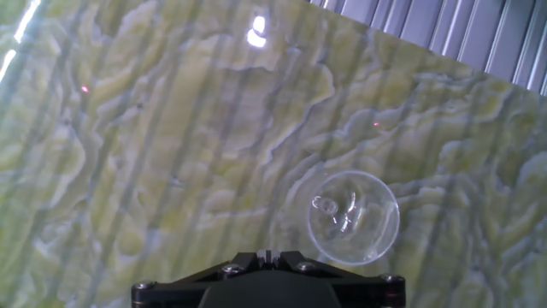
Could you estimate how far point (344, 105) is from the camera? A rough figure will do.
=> It's roughly 0.47 meters from the lens.
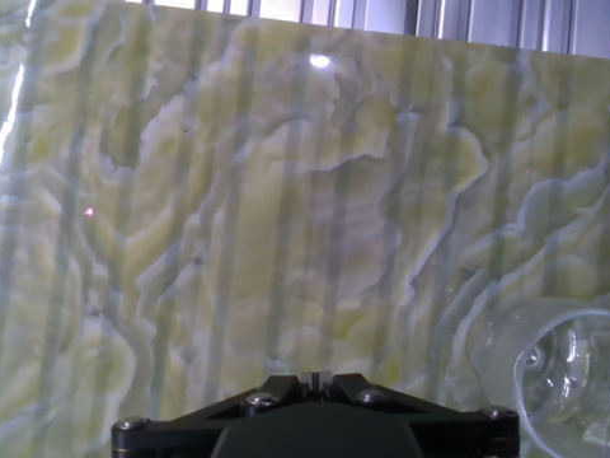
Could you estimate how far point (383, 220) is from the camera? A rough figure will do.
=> It's roughly 0.43 meters from the lens.
